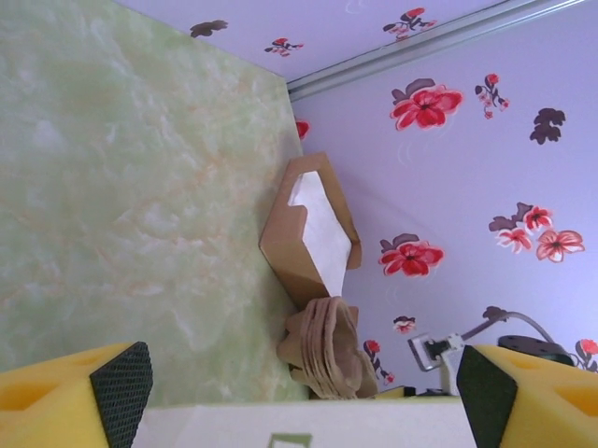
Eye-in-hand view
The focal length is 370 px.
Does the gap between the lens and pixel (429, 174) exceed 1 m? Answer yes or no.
No.

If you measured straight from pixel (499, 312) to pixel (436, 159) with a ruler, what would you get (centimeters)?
Around 30.2 cm, point to point.

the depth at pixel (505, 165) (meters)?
Maybe 0.617 m.

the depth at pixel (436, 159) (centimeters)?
65.0 cm, roughly.

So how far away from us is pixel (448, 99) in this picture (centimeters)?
That's 62.5 cm.

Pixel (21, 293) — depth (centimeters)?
I'd estimate 20.0 cm.

